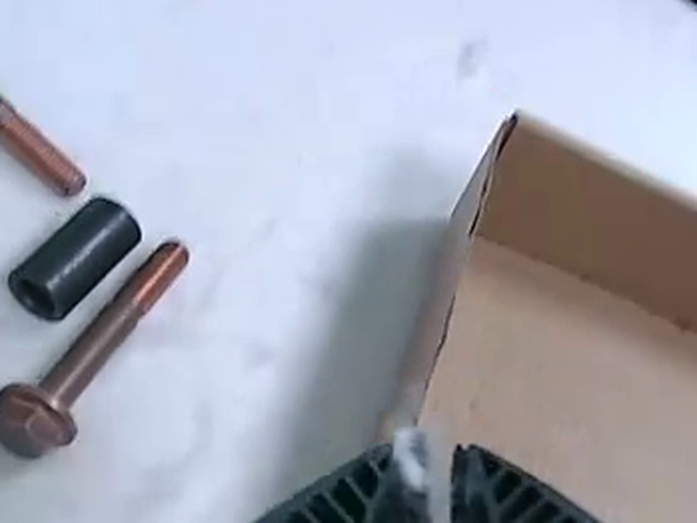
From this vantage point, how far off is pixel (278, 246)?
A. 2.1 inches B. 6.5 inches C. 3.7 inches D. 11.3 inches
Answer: D
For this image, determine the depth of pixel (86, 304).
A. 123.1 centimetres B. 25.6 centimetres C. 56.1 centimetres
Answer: B
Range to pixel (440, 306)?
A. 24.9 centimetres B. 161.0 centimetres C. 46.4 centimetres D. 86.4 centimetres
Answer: A
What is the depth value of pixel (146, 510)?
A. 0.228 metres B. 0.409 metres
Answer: A
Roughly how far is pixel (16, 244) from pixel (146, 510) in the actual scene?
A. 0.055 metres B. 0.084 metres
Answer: B
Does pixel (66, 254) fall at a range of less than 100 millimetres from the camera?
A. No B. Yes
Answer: A
